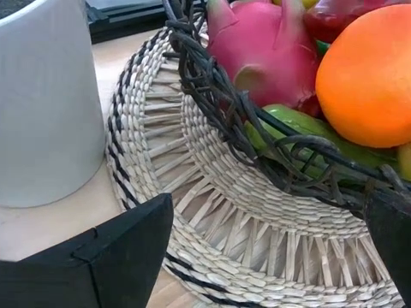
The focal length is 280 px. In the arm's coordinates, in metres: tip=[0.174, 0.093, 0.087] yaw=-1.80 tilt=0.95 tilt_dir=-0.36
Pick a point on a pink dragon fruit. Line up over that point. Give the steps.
Pink dragon fruit: at (254, 43)
Spot straight below the gripper: (231, 263)
Error right in the image ≈ -0.003 m
Error up in the image ≈ 0.113 m
Image right, in the arm's axes = (cos(yaw), sin(yaw)) = (cos(-1.80), sin(-1.80)) = (-0.227, -0.974)
Image up, in the arm's axes = (-sin(yaw), cos(yaw)) = (0.974, -0.227)
Move = error right × image right + error up × image up = -0.003 × (-0.227, -0.974) + 0.113 × (0.974, -0.227) = (0.111, -0.023) m
Goal = tip + move = (0.174, 0.093) + (0.111, -0.023) = (0.285, 0.070) m
Distance to move = √(0.111² + (-0.023)²) = 0.113 m
Lined up before the move (within 0.02 m)? 0.113 ≥ 0.02, so no
